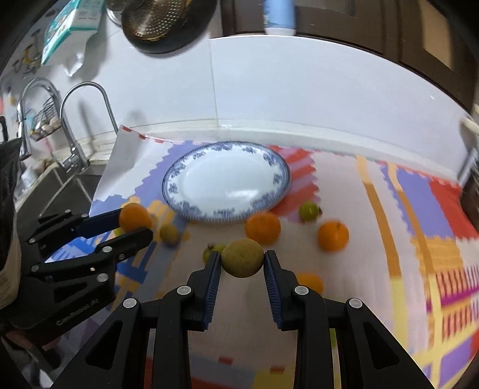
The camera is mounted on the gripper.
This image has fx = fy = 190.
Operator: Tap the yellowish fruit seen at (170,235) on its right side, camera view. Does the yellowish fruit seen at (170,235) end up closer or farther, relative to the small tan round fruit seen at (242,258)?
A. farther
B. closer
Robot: A
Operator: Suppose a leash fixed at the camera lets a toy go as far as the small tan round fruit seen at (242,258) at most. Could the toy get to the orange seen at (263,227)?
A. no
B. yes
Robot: A
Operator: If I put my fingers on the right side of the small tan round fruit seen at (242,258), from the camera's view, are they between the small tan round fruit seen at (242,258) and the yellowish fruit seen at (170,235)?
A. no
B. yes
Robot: A
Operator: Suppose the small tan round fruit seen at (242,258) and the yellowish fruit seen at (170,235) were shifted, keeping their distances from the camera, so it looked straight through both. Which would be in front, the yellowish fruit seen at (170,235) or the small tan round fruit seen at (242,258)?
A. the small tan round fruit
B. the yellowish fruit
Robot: A
